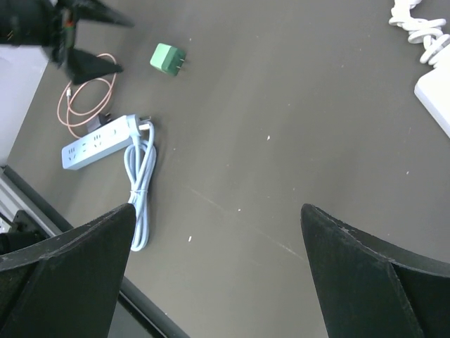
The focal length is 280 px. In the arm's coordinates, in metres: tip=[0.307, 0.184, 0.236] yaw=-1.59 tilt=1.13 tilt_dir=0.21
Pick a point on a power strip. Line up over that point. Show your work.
Power strip: at (111, 137)
Where the gripper would land: (295, 220)
Offset right in the image ≈ -0.300 m
Offset up in the image ≈ 0.141 m
Image right, in the arm's axes = (cos(yaw), sin(yaw)) = (cos(-1.59), sin(-1.59)) = (-0.019, -1.000)
Image up, in the arm's axes = (-sin(yaw), cos(yaw)) = (1.000, -0.019)
Move = offset right · image right + offset up · image up = -0.300 · (-0.019, -1.000) + 0.141 · (1.000, -0.019) = (0.147, 0.297) m
Goal = tip + move = (0.307, 0.184) + (0.147, 0.297) = (0.454, 0.481) m
Length of the move = √(0.147² + 0.297²) = 0.331 m
Lined up before moving (within 0.02 m)? 0.331 ≥ 0.02, so no
